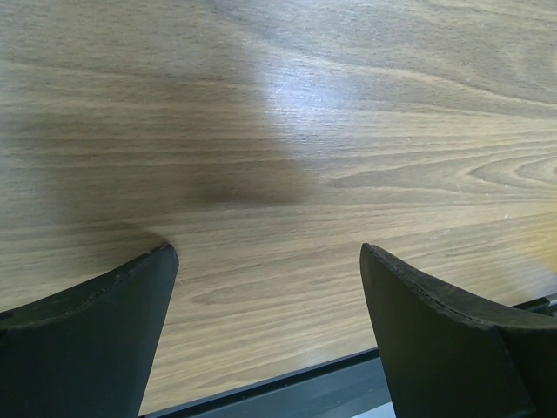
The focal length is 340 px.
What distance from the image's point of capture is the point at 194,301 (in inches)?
6.99

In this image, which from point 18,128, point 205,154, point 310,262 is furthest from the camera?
point 310,262

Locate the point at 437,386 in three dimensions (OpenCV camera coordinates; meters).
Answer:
(0.037, 0.040, 0.079)

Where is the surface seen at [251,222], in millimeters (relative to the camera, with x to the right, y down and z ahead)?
(-14, 4, 159)

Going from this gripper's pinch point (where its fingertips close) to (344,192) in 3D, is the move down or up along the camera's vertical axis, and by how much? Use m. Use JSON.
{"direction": "up", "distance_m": 0.027}

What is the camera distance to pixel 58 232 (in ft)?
0.41

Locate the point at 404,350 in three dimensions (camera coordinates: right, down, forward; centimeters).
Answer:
(3.6, 4.0, 9.9)

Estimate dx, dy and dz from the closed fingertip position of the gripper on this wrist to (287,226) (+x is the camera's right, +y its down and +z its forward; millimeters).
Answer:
(9, -10, 21)

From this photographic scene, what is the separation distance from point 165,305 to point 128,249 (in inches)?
1.12

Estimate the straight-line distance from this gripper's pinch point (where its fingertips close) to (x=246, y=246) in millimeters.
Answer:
21

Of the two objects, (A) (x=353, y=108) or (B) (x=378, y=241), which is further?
(B) (x=378, y=241)

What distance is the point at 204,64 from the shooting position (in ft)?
0.36

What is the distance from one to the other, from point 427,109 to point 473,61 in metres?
0.03

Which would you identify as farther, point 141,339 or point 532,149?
point 532,149

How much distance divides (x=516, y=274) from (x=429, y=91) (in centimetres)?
27.6

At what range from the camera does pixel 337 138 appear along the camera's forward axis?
5.87 inches

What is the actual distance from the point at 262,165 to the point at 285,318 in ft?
0.39

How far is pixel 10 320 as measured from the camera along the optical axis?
7.1 centimetres

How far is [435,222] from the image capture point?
0.724ft

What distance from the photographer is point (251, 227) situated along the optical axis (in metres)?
0.16

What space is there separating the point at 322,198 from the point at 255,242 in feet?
0.13

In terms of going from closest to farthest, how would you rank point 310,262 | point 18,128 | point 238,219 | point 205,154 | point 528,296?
point 18,128 → point 205,154 → point 238,219 → point 310,262 → point 528,296

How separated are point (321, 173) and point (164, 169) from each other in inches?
2.74

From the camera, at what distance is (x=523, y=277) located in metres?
0.35

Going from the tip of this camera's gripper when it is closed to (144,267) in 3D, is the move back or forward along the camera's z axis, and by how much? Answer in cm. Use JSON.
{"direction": "back", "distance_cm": 3.3}

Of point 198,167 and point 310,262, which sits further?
point 310,262

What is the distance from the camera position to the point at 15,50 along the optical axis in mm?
90
